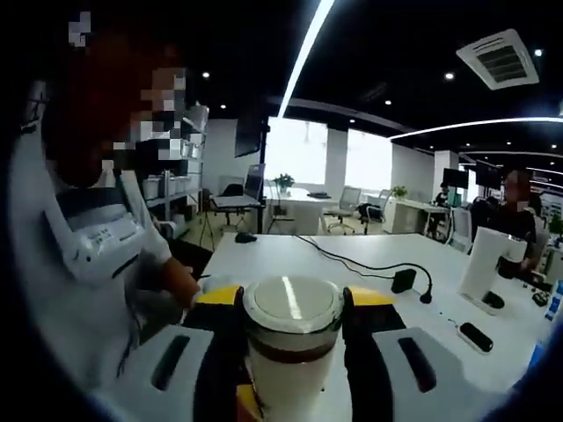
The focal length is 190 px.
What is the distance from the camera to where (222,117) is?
429.6cm

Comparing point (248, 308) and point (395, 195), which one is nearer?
point (248, 308)

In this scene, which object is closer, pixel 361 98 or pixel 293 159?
pixel 361 98

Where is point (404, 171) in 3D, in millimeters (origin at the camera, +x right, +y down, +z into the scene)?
(3737, -1083, 5254)

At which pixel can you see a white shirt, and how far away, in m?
(153, 243), 0.347 m

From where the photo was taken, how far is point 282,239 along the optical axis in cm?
85.5

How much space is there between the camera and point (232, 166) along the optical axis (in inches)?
176.21

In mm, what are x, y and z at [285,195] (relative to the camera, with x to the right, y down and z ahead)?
(-85, -137, 2820)

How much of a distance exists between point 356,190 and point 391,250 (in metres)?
3.11

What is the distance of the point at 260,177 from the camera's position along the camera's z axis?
3.737ft

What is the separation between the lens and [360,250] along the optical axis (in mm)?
772

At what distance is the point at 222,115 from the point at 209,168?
146.1cm

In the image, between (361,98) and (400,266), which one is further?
(361,98)

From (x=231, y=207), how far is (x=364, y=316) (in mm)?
1073

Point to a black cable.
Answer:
(372,268)

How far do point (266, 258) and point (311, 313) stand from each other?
0.57 metres

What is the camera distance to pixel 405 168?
17.208 feet

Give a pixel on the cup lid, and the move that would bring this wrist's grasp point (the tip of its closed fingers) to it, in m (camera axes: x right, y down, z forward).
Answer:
(292, 303), offset (-0.011, -0.003, -0.040)

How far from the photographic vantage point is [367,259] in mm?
665

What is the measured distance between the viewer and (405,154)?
205.30 inches
